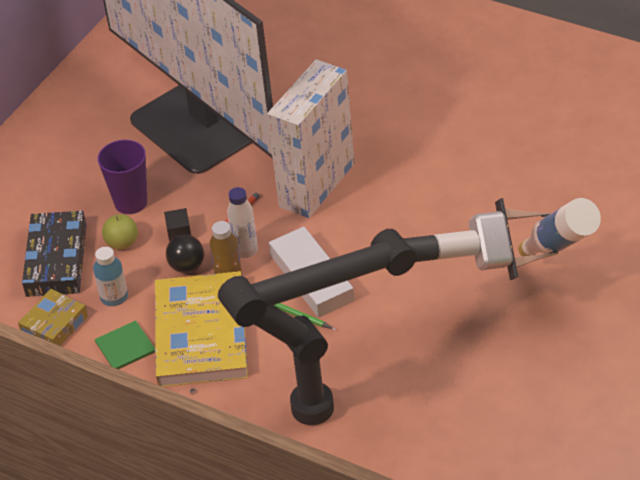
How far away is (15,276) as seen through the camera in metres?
3.298

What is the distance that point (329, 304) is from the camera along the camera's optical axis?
317.0cm

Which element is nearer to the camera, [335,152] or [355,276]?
[355,276]

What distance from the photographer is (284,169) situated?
3.285 metres

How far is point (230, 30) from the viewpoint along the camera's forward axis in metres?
3.199

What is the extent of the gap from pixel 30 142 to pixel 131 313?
1.615 ft

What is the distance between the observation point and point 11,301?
3.257m

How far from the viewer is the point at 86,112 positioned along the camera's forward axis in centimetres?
358.2

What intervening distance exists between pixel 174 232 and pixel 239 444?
2.827 ft

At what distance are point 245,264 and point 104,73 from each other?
59.7 centimetres

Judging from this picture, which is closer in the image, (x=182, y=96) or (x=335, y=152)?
(x=335, y=152)

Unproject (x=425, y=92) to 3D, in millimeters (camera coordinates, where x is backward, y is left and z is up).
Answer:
(-3550, -196, 275)

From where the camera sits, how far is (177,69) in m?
3.454

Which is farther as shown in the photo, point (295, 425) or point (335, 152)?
point (335, 152)

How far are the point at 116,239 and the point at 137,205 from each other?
0.352 feet

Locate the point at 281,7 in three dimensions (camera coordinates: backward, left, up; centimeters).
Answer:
(-375.7, 7.6, 45.8)

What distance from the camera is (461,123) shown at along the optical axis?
348.4 centimetres
